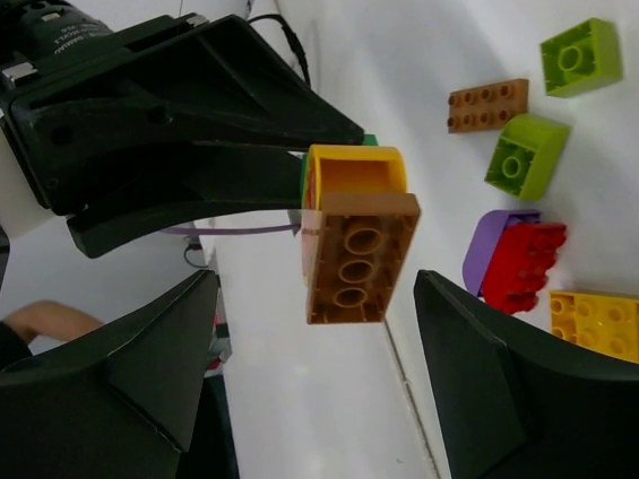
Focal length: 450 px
[request] Which side of the brown plastic brick located at <480, 107> is the midpoint between the green brick located at <580, 59> and the brown plastic brick located at <480, 107>, right or left?
A) left
B) right
[reply] B
[request] After turning the picture upside down, would the narrow red lego located at <525, 253> end up nearer the top edge than the brown plastic brick located at <480, 107>?
A) yes
B) no
[reply] A
[request] Splitting the image with a vertical line between the green brick located at <580, 59> and the brown plastic brick located at <480, 107>, is the brown plastic brick located at <480, 107> in the right or left part?
A) right
B) left
[reply] B
[request] To find the narrow red lego located at <525, 253> in a copy of this photo rotated 180 degrees, should you look on the left or right?
A) left
B) right
[reply] A
[request] Were the photo printed and hung upside down on a wall, which of the narrow red lego located at <525, 253> or the brown plastic brick located at <480, 107> would be seen nearer the floor?
A) the brown plastic brick
B) the narrow red lego
[reply] A
